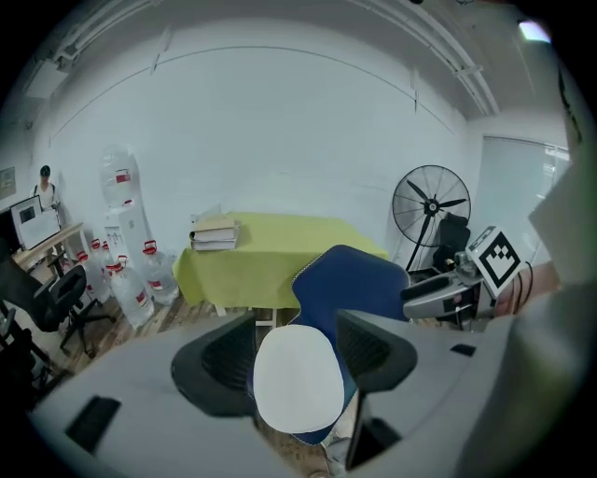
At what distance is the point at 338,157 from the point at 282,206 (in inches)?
25.80

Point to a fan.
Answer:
(430, 203)

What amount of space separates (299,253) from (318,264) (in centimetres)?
9.1

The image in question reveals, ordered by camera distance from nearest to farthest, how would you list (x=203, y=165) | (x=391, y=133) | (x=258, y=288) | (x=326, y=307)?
(x=326, y=307) → (x=258, y=288) → (x=203, y=165) → (x=391, y=133)

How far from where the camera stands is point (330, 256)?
0.54m

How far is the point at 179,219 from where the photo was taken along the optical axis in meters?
1.08

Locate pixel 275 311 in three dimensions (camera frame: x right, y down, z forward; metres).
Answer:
(-0.172, 0.519, 0.949)

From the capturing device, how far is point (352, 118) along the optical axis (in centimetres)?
97.2

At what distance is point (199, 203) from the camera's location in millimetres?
1061

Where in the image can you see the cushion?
[299,381]

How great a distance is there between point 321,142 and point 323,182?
342mm

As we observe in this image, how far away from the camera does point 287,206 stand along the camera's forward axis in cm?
120.4

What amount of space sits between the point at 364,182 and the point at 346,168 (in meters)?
0.23

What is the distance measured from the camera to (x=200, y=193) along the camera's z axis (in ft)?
3.38

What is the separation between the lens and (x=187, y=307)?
1.07 m

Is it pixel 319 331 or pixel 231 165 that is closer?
pixel 319 331

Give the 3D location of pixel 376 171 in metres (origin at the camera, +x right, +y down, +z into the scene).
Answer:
(0.749, -0.667, 1.197)

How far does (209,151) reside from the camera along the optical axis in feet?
3.00

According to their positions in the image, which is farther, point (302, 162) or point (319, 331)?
point (302, 162)
